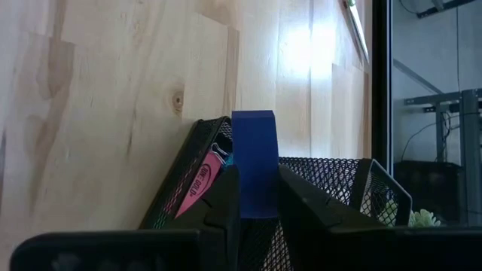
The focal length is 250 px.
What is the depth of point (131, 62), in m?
0.148
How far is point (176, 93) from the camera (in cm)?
16.5
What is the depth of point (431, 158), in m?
2.380
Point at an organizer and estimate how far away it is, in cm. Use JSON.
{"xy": [355, 180], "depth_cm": 11.9}
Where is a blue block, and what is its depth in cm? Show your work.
Position in the image: (254, 139)
Edge pixels: (254, 110), (258, 218)
Apparent size = √((258 - 254)² + (218 - 110)²) = 108 px
Real size ≈ 4.6 cm
Distance = focal length × real size / apparent size = 250 × 4.6 / 108 = 10.6 cm
